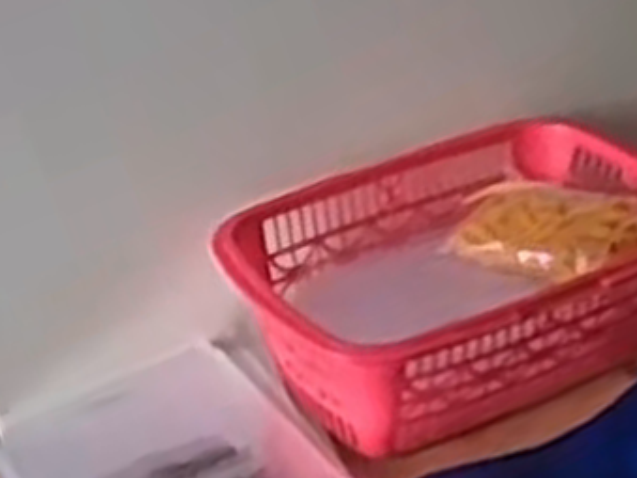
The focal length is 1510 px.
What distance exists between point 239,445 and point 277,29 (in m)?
0.24

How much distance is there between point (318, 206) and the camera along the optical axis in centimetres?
75.8

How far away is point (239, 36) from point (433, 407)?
253mm

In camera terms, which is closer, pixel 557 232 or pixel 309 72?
pixel 557 232

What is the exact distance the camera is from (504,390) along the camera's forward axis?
2.261ft

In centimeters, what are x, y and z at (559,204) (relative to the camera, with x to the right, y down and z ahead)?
(11.6, -1.7, 74.0)

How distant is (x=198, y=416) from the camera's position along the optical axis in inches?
28.49

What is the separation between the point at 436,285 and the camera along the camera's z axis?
732 mm

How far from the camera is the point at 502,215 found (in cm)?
74.0

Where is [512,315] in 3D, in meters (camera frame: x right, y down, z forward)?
(0.084, 0.033, 0.663)

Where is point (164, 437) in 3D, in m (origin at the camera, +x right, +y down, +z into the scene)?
(-0.073, 0.094, 0.713)

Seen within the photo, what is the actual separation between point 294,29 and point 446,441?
25.6 cm

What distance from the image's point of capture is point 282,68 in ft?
2.74

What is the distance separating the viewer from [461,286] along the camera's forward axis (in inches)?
28.62

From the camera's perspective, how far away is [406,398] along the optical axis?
0.66 metres

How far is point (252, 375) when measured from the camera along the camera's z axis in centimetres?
74.4

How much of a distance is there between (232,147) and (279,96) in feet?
0.13

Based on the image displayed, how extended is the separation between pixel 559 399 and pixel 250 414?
146 millimetres

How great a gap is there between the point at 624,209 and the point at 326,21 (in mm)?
200
